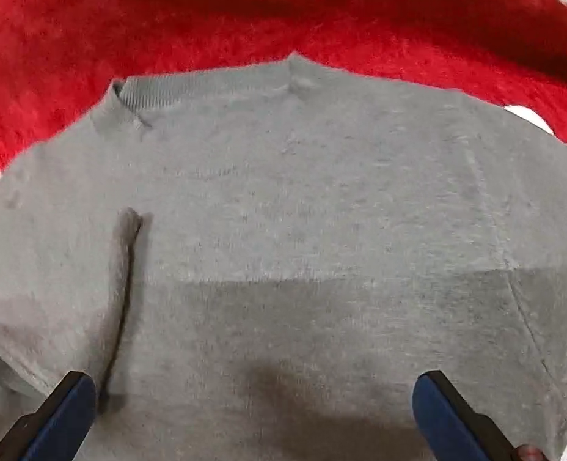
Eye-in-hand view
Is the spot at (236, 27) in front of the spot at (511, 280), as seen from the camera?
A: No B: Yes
A
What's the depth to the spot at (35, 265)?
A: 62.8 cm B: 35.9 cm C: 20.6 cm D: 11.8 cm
C
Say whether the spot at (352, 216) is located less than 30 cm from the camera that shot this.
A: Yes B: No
A
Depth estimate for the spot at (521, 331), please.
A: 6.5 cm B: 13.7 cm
B
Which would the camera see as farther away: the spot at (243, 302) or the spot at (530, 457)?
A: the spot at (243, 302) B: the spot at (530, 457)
A
